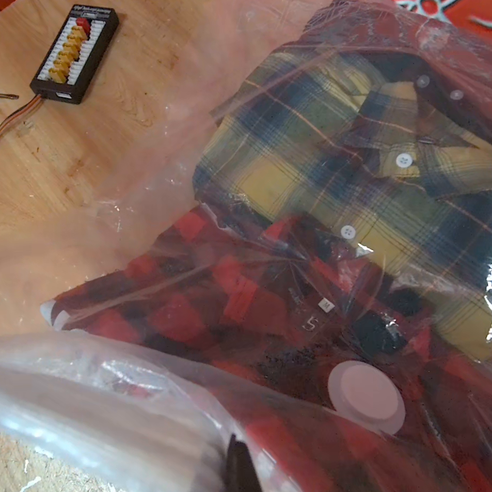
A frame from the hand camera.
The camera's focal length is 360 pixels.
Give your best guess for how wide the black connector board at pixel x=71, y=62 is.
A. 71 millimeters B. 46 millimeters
A
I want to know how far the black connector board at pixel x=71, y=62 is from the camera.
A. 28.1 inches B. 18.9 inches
B
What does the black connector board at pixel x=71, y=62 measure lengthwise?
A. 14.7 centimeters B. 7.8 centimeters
A
